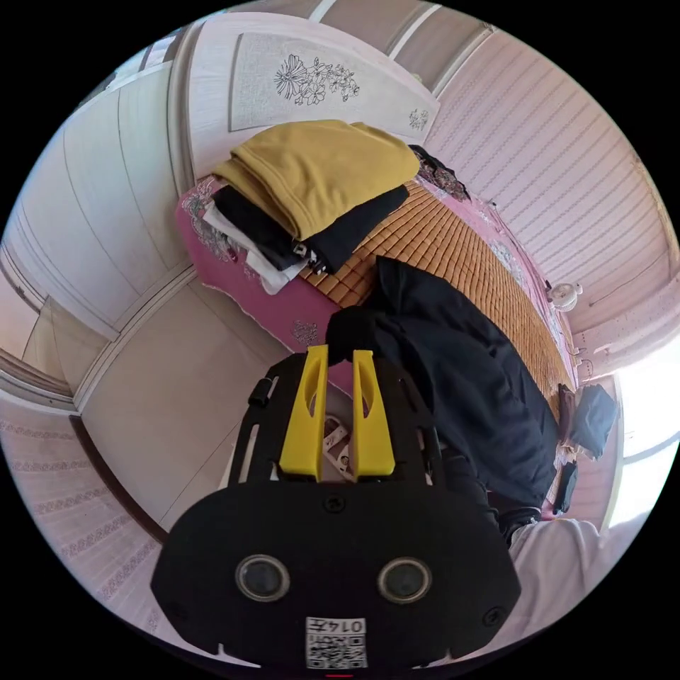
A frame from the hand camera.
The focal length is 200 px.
### How far back from the lens is the spot at pixel [286, 185]? Report lengths in cm. Just the number.
17.5

### Compute the norm of the vector from the spot at pixel [241, 291] to the spot at pixel [392, 234]. Report lengths in cm. Just the number.
37.4

### Can you tell how far the spot at pixel [308, 460] is from the camera? Report lengths in cm. Just the number.
6.1

### What is the depth value of the spot at pixel [261, 432]? Report lengths in cm. Just the number.
6.9

### What's the z-distance of the spot at pixel [392, 234] from the camera? Report lengths in cm. Just the number.
38.8

### between the spot at pixel [458, 228] and the spot at pixel [397, 187] which is further from camera
spot at pixel [458, 228]

### How far into the scene is the spot at pixel [241, 291], counting from the camera? Report lengths in cm. Just the number.
43.3

